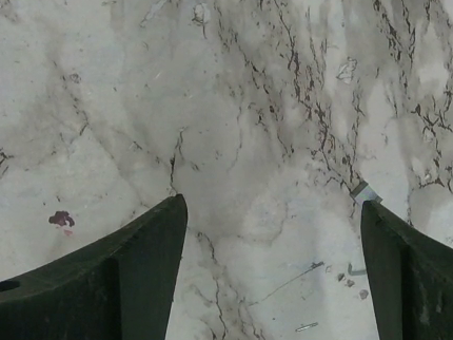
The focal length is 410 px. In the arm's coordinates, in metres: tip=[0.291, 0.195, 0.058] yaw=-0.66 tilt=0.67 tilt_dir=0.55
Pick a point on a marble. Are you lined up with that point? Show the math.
Marble: at (222, 53)
Going straight down, the gripper lands at: (249, 174)
Gap right in the picture: about -0.009 m
Gap up in the picture: about 0.055 m
Picture right, in the arm's axes = (cos(yaw), sin(yaw)) = (cos(-0.66), sin(-0.66)) = (0.790, -0.613)
Picture up, in the arm's axes = (-sin(yaw), cos(yaw)) = (0.613, 0.790)
Move = gap right * picture right + gap up * picture up = -0.009 * (0.790, -0.613) + 0.055 * (0.613, 0.790) = (0.027, 0.049) m
Target = tip + move = (0.291, 0.195) + (0.027, 0.049) = (0.318, 0.244) m
Length of the move = sqrt(0.027^2 + 0.049^2) = 0.056 m
Lined up (within 0.02 m)? 0.056 >= 0.02, so no
